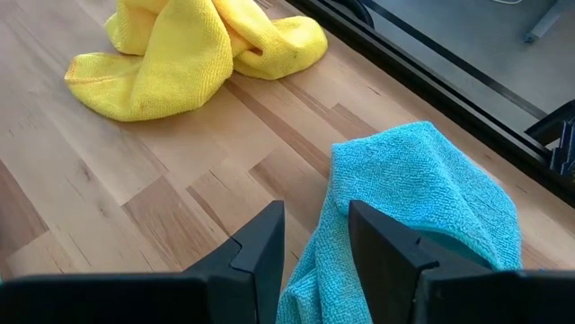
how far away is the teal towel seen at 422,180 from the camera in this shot That's 7.7 inches.
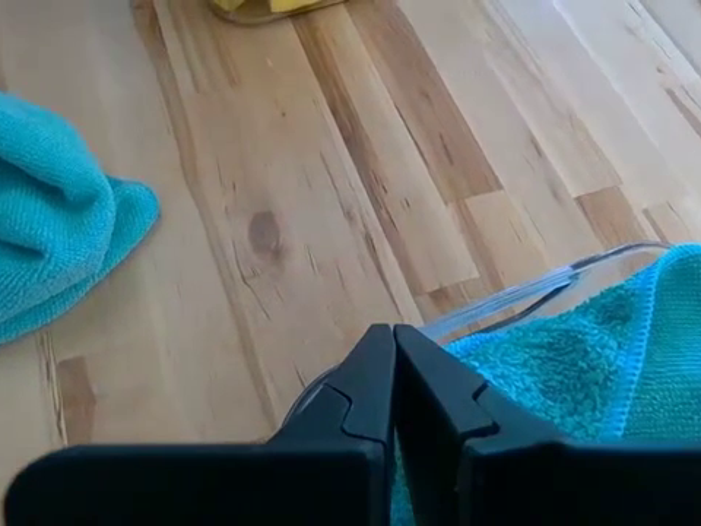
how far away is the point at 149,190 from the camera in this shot That's 10.0 inches.
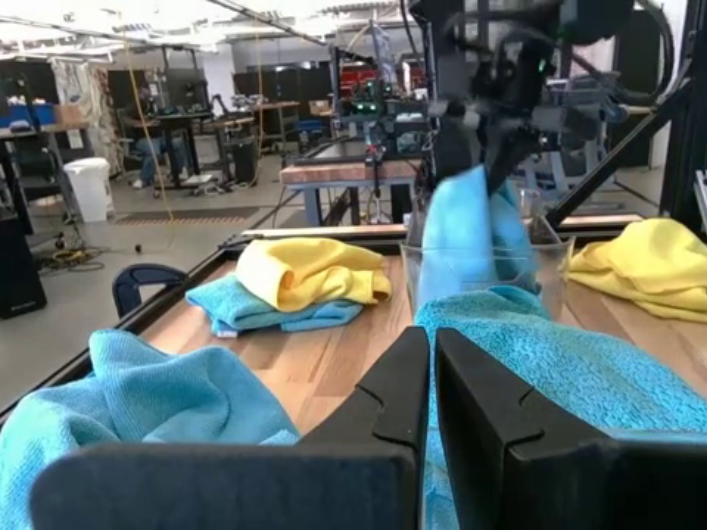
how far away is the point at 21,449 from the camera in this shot That's 10.0 inches.
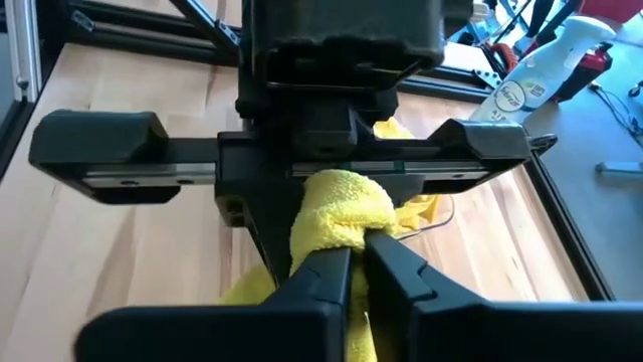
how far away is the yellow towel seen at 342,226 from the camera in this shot That's 3.7 inches.
